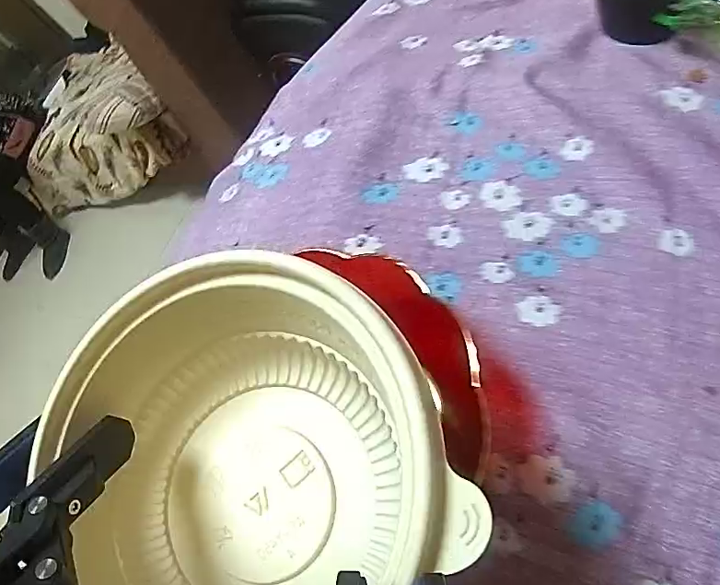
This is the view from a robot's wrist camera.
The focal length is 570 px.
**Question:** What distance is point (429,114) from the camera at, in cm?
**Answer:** Somewhere near 39.6 cm.

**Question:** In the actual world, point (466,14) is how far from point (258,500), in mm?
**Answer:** I get 450 mm.

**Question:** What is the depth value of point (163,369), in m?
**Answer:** Approximately 0.191 m.

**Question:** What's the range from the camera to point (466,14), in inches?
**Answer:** 18.1 in, roughly.

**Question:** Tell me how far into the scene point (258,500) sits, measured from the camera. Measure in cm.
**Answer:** 17.1 cm from the camera.

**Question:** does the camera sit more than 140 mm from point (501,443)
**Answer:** Yep.

